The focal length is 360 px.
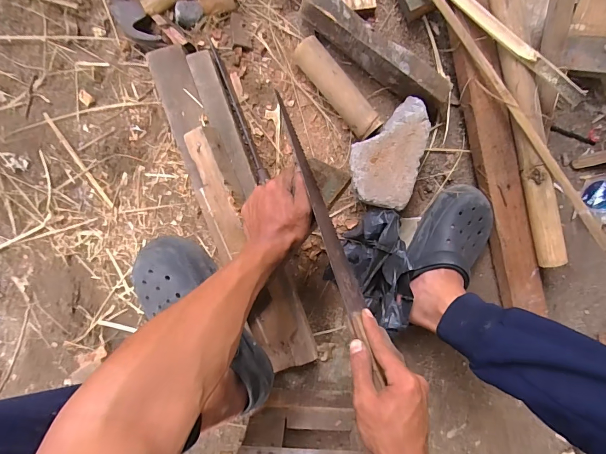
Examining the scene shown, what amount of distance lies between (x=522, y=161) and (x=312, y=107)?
37.2 centimetres

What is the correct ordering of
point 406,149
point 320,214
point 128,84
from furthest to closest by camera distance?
point 128,84
point 406,149
point 320,214

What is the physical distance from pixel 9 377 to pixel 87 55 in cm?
58.8

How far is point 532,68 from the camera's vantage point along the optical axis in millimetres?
531

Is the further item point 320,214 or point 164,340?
point 320,214

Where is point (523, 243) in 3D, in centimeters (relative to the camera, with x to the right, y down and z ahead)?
(39.1, 3.0, 60.1)

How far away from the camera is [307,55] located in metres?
0.587

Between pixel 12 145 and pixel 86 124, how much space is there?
130 mm

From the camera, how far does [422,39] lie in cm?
62.2

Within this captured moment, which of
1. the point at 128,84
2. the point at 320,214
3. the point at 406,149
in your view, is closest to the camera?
the point at 320,214

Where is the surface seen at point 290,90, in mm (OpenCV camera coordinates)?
(-19, -237, 630)

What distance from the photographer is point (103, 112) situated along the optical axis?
64.8cm

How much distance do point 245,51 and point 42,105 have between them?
0.349m

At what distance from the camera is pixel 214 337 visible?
1.015ft

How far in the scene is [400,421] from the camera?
0.333 meters

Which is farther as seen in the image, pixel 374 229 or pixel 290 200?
pixel 374 229

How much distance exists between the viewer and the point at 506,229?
1.968 ft

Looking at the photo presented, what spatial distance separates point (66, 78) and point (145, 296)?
0.406 m

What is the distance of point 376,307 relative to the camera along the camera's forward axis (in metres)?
0.584

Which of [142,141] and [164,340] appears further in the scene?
[142,141]

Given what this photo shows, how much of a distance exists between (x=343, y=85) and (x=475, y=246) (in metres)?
0.351

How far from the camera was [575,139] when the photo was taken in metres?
0.634

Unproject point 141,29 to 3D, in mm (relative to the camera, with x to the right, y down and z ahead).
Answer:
(-262, -327, 623)
